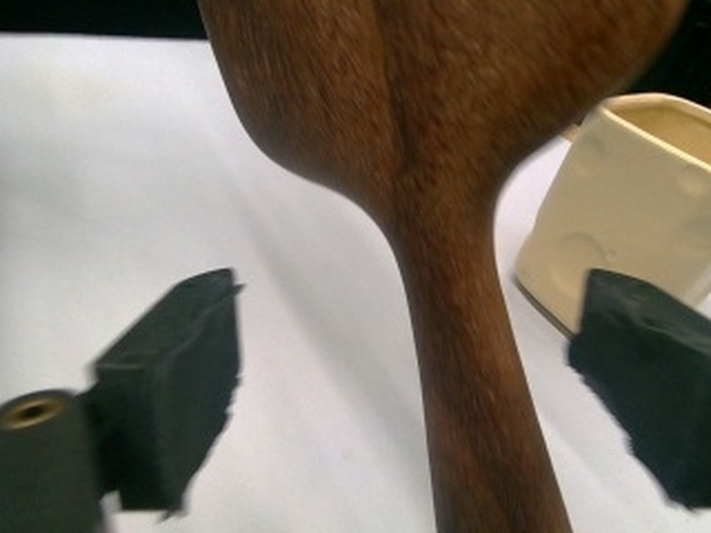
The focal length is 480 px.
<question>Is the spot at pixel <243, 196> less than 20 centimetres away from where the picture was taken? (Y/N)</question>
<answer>N</answer>
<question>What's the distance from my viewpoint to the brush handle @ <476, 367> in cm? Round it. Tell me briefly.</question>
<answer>About 10 centimetres from the camera.</answer>
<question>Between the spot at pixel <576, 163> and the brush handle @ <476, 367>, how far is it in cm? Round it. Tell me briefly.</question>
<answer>Somewhere around 16 centimetres.</answer>
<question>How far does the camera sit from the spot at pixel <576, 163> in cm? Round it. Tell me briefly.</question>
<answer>About 23 centimetres.</answer>
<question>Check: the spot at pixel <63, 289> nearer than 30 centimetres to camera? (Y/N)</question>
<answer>Y</answer>
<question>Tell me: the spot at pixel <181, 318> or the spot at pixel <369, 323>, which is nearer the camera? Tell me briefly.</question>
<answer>the spot at pixel <181, 318></answer>
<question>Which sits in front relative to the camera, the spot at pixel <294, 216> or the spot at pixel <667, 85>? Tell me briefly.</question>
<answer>Should be the spot at pixel <294, 216>.</answer>
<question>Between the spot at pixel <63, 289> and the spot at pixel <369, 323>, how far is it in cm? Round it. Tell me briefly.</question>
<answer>That's roughly 14 centimetres.</answer>
